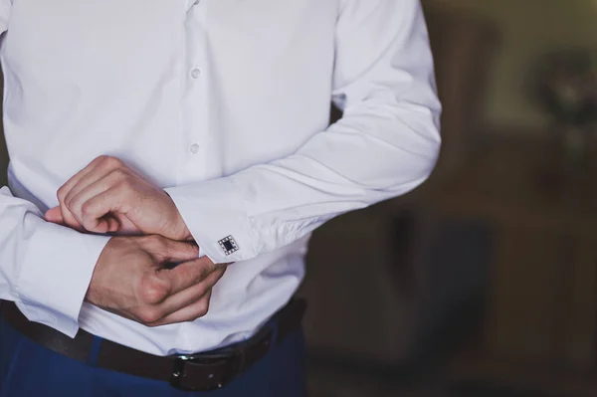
0.041 meters: is the shirt cuff located at [57, 276] wider than that?
=> yes
